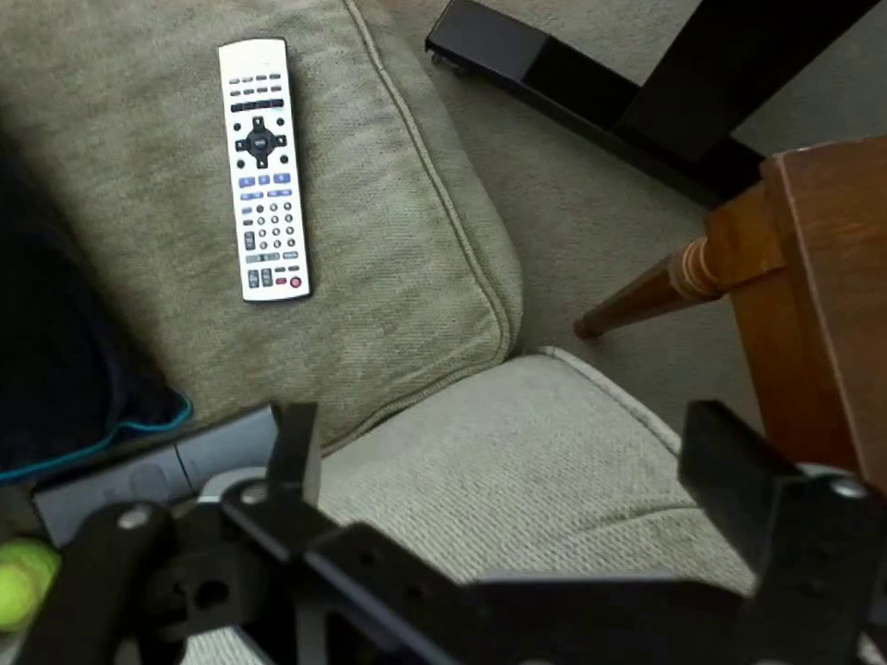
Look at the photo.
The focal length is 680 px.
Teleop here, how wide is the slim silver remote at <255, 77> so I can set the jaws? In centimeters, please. 5.0 cm
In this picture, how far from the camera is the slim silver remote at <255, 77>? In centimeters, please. 50.2 cm
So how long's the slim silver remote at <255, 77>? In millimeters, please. 195 mm
